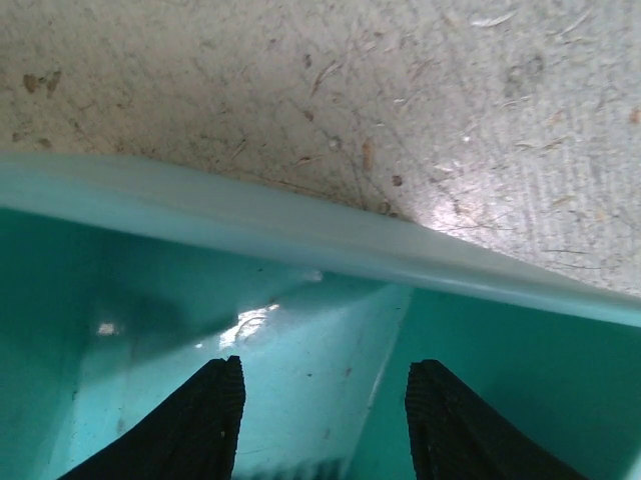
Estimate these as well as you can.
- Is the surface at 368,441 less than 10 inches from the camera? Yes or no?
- Yes
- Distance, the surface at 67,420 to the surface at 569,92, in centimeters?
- Straight line: 17.7 centimeters.
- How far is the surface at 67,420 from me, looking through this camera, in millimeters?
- Its depth is about 108 millimeters.
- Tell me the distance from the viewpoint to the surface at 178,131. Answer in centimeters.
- Depth: 9.7 centimeters.
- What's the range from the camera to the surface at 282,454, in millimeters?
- The camera is 132 millimeters from the surface at 282,454.
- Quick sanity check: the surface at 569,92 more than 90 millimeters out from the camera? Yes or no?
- Yes
